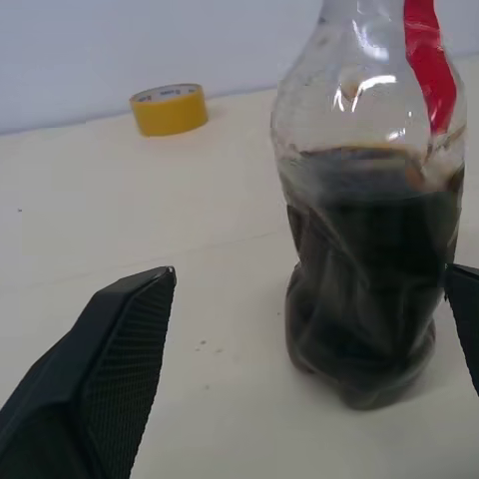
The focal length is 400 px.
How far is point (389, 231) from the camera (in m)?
0.099
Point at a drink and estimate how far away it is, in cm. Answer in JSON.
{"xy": [375, 235], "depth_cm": 10.0}
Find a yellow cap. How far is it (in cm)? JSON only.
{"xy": [174, 109], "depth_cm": 46.8}
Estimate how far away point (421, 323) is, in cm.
11.7
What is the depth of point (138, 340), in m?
0.076
